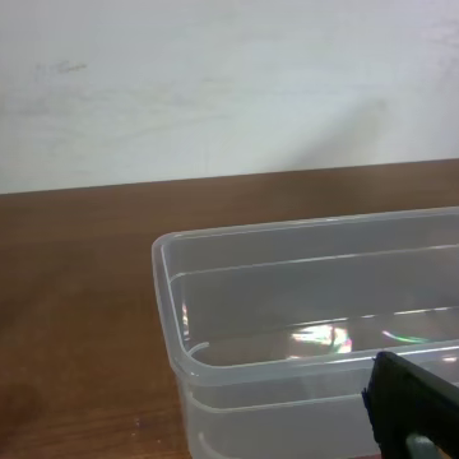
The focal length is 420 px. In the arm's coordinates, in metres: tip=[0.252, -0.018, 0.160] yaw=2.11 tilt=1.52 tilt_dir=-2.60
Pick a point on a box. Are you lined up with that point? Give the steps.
Box: at (427, 284)
Where the gripper would land if it went straight down: below the picture
Error right in the picture ~ 0.221 m
Error up in the picture ~ 0.230 m
Picture right, in the arm's axes = (cos(yaw), sin(yaw)) = (cos(2.11), sin(2.11)) = (-0.513, 0.858)
Picture up, in the arm's axes = (-sin(yaw), cos(yaw)) = (-0.858, -0.513)
Move = error right * picture right + error up * picture up = 0.221 * (-0.513, 0.858) + 0.230 * (-0.858, -0.513) = (-0.311, 0.072) m
New position = tip + move = (0.252, -0.018) + (-0.311, 0.072) = (-0.059, 0.054) m
Length of the move = sqrt((-0.311)**2 + 0.072**2) = 0.319 m
Lined up (within 0.02 m)? 0.319 >= 0.02, so no
